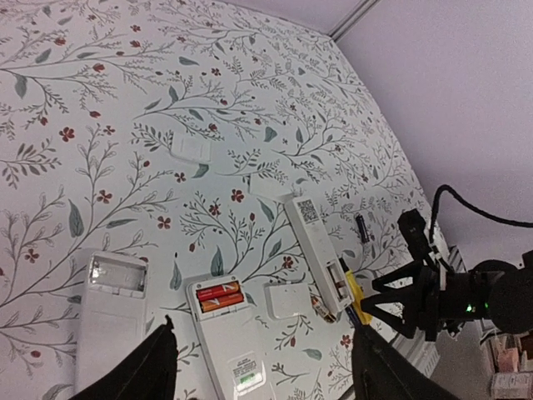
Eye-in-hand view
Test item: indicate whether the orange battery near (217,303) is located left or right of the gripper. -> The answer is left.
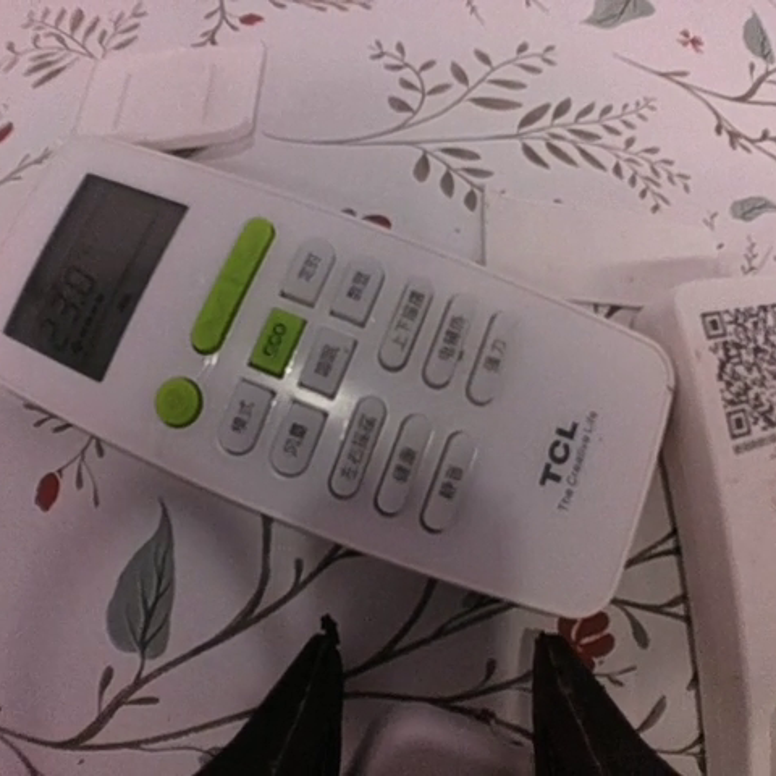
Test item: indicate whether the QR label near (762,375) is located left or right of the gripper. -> The answer is right.
